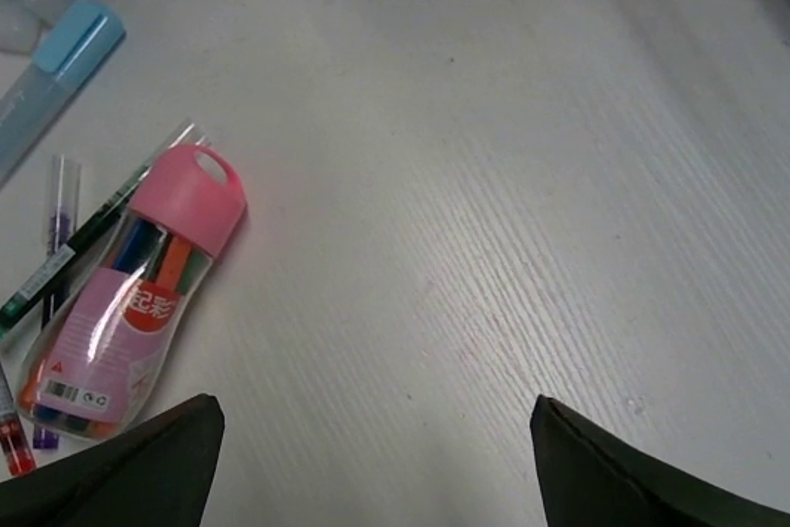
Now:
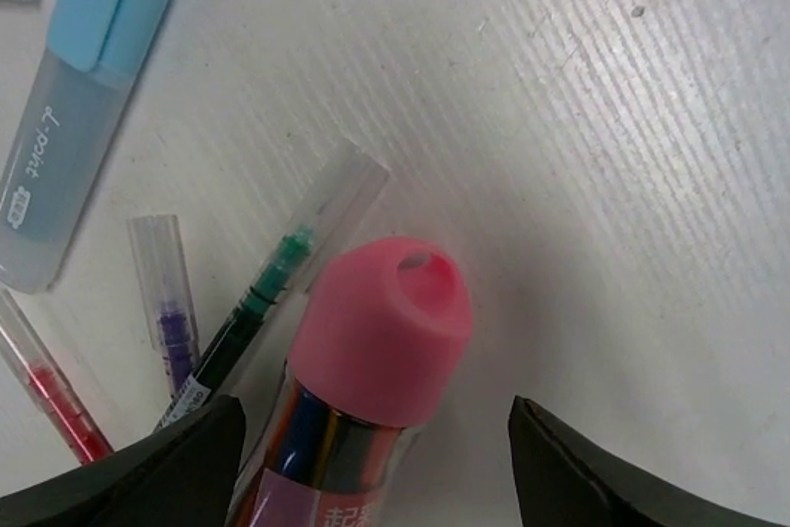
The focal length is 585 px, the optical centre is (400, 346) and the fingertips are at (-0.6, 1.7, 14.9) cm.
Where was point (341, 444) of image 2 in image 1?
[155, 247]
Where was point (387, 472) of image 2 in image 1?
[187, 287]
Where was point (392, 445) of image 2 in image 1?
[193, 262]
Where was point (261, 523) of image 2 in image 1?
[84, 299]
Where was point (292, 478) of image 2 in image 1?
[117, 270]
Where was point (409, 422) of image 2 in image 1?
[204, 242]
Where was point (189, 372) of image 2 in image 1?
[63, 242]
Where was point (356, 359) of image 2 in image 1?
[172, 191]
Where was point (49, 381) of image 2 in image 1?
out of view
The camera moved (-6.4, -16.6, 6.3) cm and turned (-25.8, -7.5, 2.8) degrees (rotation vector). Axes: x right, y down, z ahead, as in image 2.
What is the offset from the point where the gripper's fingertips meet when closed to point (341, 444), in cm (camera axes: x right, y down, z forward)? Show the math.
In image 1: (155, 247)
Lens distortion: small
With the camera's turn undone = (155, 247) rotated by (25.8, 7.5, -2.8) degrees = (192, -42)
Shift in y = -42 - 444 = -486 px
Pixels from centre = -42 - 346 = -388 px
Depth = (focal length · move down - pixels from centre · move ahead) / shift = (585 · (-16.6) - (-388) · 6.3) / (-486) = (-9711 - (-2444.4)) / (-486) = -7266.6 / (-486) = 15.0 cm
Right of the camera = (x - centre x) · depth / focal length = (341 - 400) · 15.0 / 585 = -1.5 cm
Down from the camera = (y - centre y) · depth / focal length = (444 - 346) · 15.0 / 585 = 2.5 cm
From the fingertips = (right, down, depth) - fingertips = (-1.5, 2.5, 15.0) - (-0.6, 1.7, 14.9) = (-0.9, 0.8, 0.1) cm
Is that point where the fingertips would close? yes
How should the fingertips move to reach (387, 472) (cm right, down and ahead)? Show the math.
In image 1: (187, 287)
Lens distortion: small
With the camera's turn undone = (187, 287) rotated by (25.8, 7.5, -2.8) degrees = (235, 7)
Shift in y = 7 - 472 = -465 px
Pixels from centre = 7 - 346 = -339 px
Depth = (focal length · move down - pixels from centre · move ahead) / shift = (585 · (-16.6) - (-339) · 6.3) / (-465) = (-9711 - (-2135.7)) / (-465) = -7575.3 / (-465) = 16.3 cm
Right of the camera = (x - centre x) · depth / focal length = (387 - 400) · 16.3 / 585 = -0.4 cm
Down from the camera = (y - centre y) · depth / focal length = (472 - 346) · 16.3 / 585 = 3.5 cm
From the fingertips = (right, down, depth) - fingertips = (-0.4, 3.5, 16.3) - (-0.6, 1.7, 14.9) = (0.2, 1.8, 1.4) cm
Is that point where the fingertips would close? no
